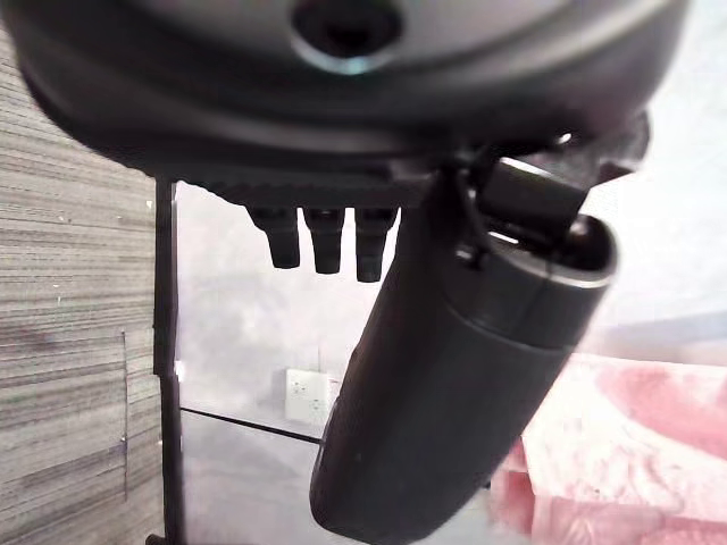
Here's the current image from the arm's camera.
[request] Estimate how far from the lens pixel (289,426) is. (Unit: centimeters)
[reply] Approximately 61.0 cm
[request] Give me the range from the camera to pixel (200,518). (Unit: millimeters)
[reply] Approximately 729 mm
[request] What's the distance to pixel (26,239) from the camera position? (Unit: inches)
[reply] Approximately 21.5 in
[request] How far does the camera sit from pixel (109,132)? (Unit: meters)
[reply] Approximately 0.052 m
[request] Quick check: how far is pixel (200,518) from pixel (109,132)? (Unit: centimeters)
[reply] Approximately 90.8 cm
